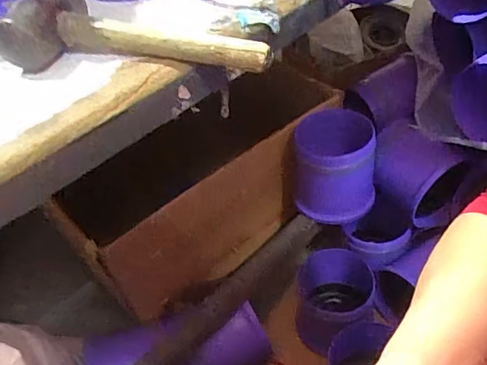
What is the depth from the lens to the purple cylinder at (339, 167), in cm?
88.7
